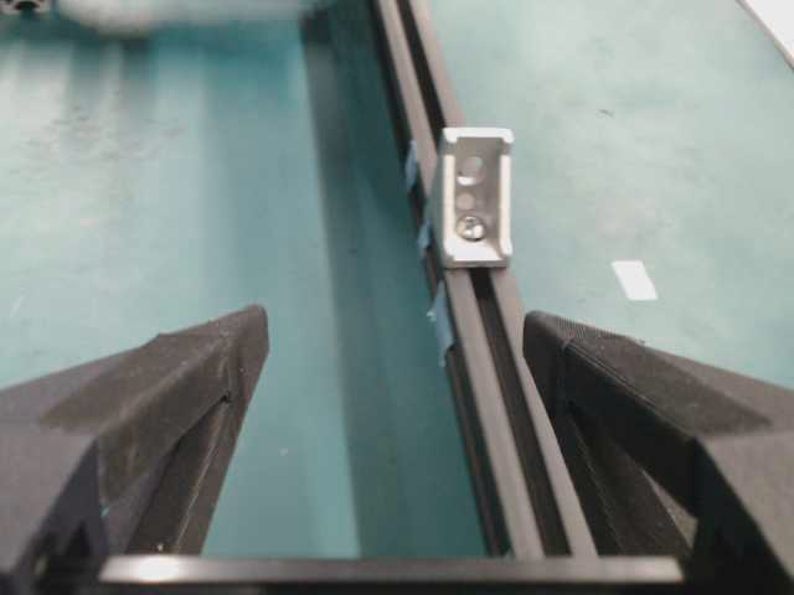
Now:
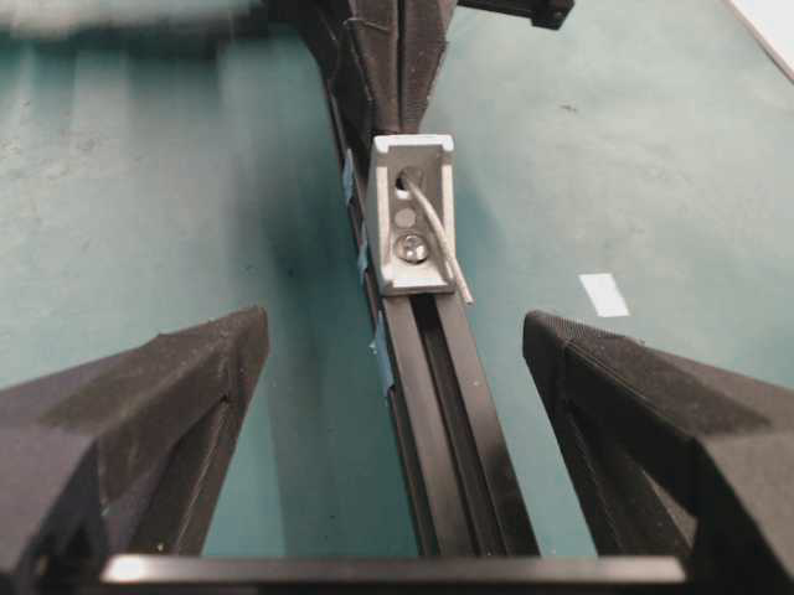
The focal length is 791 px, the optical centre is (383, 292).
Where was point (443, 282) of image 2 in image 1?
[498, 257]
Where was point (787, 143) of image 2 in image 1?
out of view
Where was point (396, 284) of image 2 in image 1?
[456, 258]
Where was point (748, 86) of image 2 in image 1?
[773, 96]
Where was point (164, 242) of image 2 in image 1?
[242, 220]
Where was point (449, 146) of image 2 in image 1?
[509, 139]
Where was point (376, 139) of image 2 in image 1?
[444, 130]
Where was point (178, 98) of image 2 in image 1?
[249, 92]
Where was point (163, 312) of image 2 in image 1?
[243, 281]
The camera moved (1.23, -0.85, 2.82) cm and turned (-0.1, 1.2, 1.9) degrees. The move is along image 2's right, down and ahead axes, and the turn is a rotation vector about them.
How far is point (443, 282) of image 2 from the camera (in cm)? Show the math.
Same point in image 1: (498, 257)
Lens distortion: small
Corrected for the turn = (498, 257) rotated by (0.1, -1.2, -1.9) degrees = (480, 252)
Shift in x = 480 - 443 = 37 px
Pixels from centre = 480 - 383 = 97 px
Depth = (focal length * move right - pixels from centre * move ahead) / shift = (791 * 1.23 - 97 * 2.82) / 37 = (972.93 - 273.54) / 37 = 699.39 / 37 = 18.9 cm
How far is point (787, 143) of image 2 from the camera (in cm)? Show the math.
Same point in image 1: out of view, so can't triangulate
Depth by eye ~ 30.7 cm
